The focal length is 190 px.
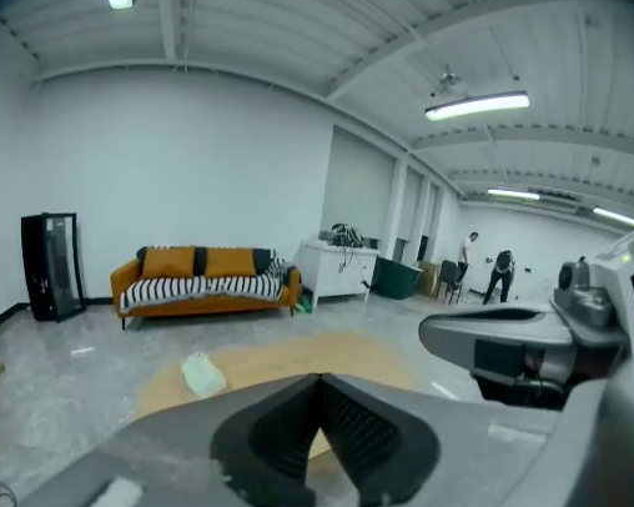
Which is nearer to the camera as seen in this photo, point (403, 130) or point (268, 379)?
point (268, 379)

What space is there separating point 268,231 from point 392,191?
239.0cm

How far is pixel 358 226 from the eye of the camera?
3102 millimetres

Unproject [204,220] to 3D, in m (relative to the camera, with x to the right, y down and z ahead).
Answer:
(-1.210, -0.382, 1.857)

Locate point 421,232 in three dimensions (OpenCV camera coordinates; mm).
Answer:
(2211, -479, 3754)

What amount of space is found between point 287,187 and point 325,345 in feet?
6.45

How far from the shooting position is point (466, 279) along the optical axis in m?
4.30

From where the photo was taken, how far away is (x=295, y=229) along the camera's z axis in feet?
7.97

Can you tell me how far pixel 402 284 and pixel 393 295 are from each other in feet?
0.86

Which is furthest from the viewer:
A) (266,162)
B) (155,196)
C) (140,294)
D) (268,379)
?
(266,162)

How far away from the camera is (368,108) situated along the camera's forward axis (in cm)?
234.0

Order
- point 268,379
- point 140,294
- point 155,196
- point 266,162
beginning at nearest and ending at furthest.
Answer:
1. point 268,379
2. point 140,294
3. point 155,196
4. point 266,162

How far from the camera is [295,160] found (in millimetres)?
2253

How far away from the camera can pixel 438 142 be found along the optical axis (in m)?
2.60

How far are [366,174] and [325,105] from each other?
1207 millimetres

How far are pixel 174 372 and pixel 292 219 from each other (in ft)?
6.89

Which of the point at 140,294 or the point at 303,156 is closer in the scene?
the point at 140,294

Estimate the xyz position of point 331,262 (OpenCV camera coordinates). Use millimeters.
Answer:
(171, 110, 2222)

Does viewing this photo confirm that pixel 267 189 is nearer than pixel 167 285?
No

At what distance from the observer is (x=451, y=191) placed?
4055 millimetres

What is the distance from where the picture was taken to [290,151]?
2201mm

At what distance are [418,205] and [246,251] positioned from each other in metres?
3.55

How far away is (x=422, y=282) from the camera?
11.474 feet
